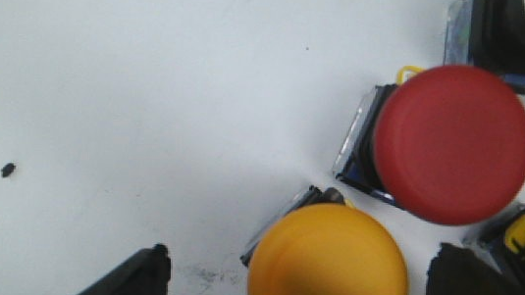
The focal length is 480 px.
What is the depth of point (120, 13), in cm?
18.2
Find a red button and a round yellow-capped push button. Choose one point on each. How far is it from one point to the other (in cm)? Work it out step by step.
Red button: pixel (452, 134), depth: about 11.4 cm
Round yellow-capped push button: pixel (328, 276), depth: about 11.1 cm
Gap across the image: about 4.4 cm
Depth gap = 11.4 - 11.1 = 0.3 cm
Straight-line distance = sqrt(gap across the image^2 + depth gap^2) = sqrt(4.4^2 + 0.3^2) = 4.4 cm
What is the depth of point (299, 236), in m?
0.111
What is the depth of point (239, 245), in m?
0.185
